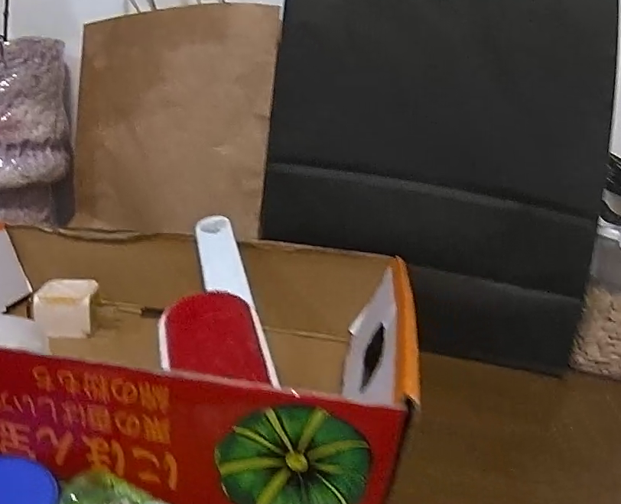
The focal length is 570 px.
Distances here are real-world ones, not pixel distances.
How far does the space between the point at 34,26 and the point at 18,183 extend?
0.702ft

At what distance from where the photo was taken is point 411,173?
0.420 meters

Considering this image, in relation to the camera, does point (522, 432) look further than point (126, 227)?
No

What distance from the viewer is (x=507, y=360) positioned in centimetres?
42.2

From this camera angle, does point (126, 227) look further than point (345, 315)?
Yes

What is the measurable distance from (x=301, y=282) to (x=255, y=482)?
0.227 metres

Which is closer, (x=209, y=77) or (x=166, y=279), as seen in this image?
(x=166, y=279)

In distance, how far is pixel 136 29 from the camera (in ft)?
1.628

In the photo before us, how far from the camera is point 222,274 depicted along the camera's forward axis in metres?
0.348

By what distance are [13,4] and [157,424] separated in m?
0.578

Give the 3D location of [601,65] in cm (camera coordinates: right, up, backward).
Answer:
(21.5, 15.1, -37.1)

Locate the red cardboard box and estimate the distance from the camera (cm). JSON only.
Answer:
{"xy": [112, 423], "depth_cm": 20.8}

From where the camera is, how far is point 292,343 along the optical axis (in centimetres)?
41.7

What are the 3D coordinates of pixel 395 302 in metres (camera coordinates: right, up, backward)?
(0.050, -0.029, -0.329)

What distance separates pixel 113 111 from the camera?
1.671 ft

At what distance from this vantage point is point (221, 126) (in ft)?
1.564

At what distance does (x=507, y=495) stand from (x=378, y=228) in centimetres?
22.5

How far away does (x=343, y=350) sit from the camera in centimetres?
41.4
